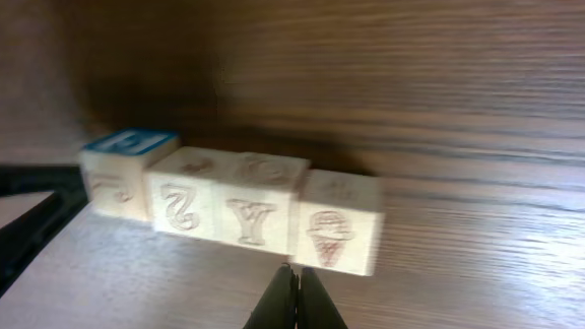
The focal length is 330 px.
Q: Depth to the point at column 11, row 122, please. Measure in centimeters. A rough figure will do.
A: 18 cm.
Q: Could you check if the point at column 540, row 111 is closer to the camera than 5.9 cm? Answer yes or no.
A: No.
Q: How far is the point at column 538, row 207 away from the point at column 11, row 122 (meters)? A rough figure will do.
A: 0.26 m.
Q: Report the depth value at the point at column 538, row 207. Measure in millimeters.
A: 128 mm.
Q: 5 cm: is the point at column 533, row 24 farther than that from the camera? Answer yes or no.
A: Yes.
